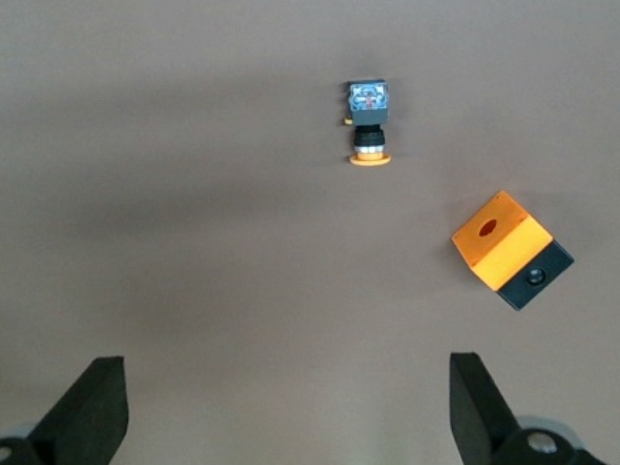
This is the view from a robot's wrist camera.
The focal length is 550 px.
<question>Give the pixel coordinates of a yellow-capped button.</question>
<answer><367, 121></answer>
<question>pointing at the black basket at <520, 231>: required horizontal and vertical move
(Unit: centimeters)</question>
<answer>This photo doesn't show any black basket.</answer>
